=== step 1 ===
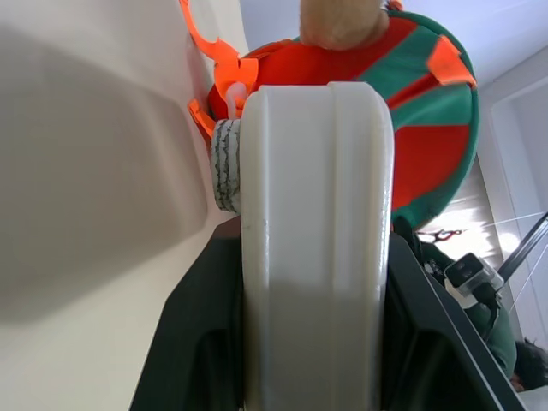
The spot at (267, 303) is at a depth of 2.4 in.
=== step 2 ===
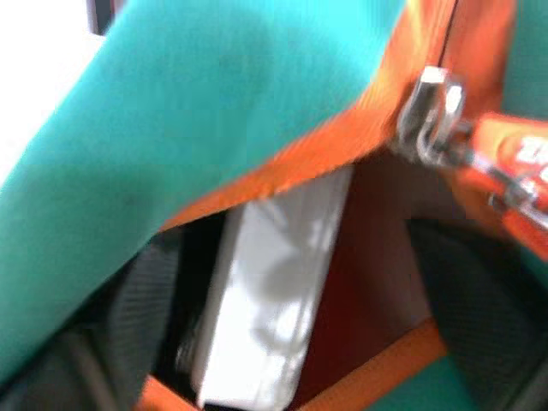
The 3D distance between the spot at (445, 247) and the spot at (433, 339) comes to 0.9 in.
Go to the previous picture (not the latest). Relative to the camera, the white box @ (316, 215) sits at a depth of 2.5 in.
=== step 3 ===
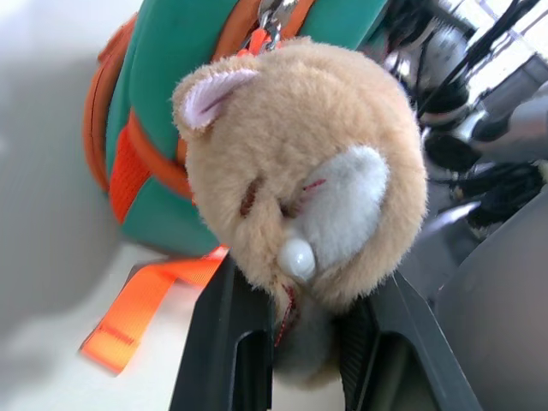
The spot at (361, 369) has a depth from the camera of 2.5 in.
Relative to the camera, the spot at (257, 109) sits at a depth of 2.6 in.
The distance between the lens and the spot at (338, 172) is 2.4 in.
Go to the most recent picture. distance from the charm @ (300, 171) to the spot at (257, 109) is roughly 0.6 in
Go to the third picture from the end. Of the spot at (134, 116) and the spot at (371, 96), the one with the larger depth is the spot at (134, 116).
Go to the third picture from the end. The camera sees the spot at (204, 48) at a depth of 10.3 in.
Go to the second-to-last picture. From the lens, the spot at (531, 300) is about 2.5 in away.
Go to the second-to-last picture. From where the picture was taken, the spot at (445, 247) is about 3.3 in away.
